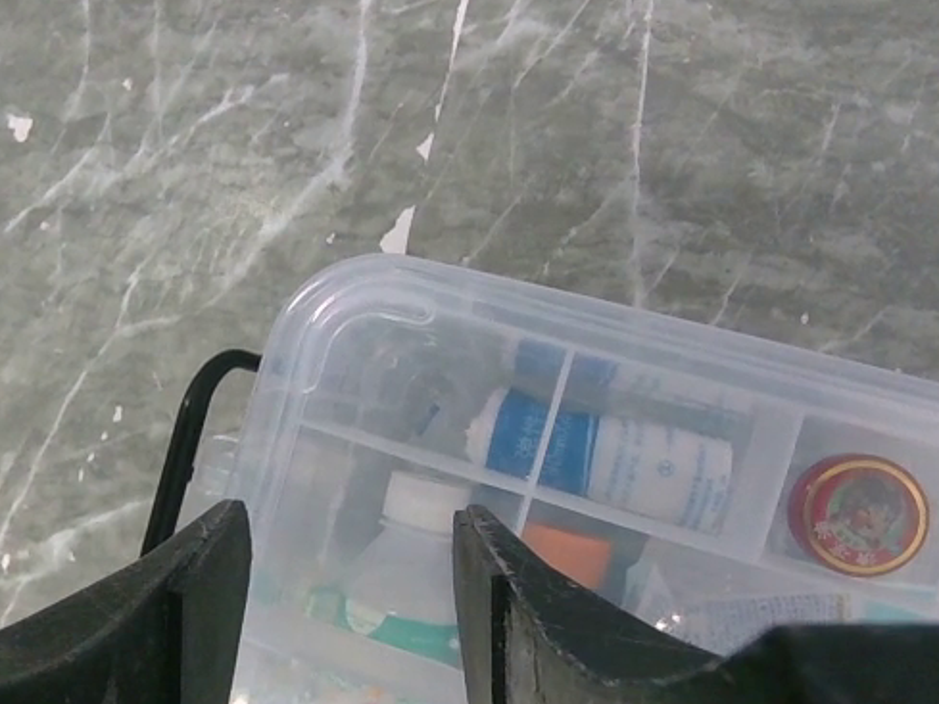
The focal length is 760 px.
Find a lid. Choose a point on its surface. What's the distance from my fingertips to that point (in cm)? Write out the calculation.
Where the fingertips would meet: at (363, 513), depth ≈ 14.9 cm
Lid: at (423, 501), depth ≈ 16.2 cm
Forward = object depth - fingertip depth = 16.2 - 14.9 = 1.3 cm
Right of the fingertips ≈ 1.3 cm
Down from the fingertips ≈ -0.1 cm
Distance = √(forward² + right² + down²) = √(1.3² + 1.3² + (-0.1)²) = 1.8 cm
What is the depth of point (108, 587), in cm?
9.9
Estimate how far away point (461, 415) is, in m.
0.159
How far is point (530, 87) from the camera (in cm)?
28.2
